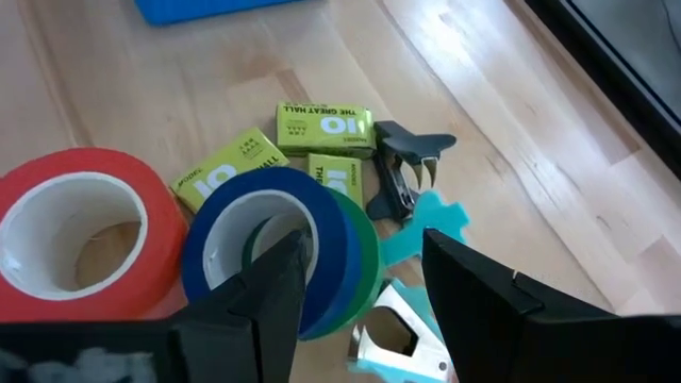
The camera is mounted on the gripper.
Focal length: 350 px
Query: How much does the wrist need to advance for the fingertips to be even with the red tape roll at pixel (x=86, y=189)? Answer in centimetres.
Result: 2.2 cm
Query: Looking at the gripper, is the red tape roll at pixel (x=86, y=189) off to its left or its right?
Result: Left
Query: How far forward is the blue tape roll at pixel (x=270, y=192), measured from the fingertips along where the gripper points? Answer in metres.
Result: 0.018 m
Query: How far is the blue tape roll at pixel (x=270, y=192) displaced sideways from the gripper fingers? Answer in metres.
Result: Left: 0.035 m
